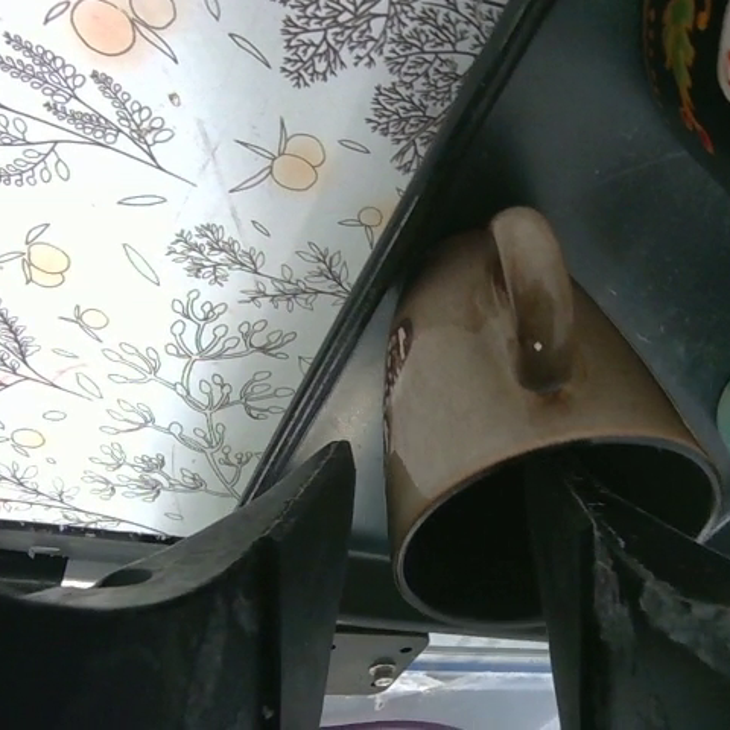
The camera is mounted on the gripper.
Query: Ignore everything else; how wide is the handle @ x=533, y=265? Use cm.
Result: Around 1 centimeter across.
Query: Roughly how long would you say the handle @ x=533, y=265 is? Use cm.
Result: I'd say 3 centimeters.
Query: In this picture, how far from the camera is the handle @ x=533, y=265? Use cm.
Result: Depth: 10 centimeters.
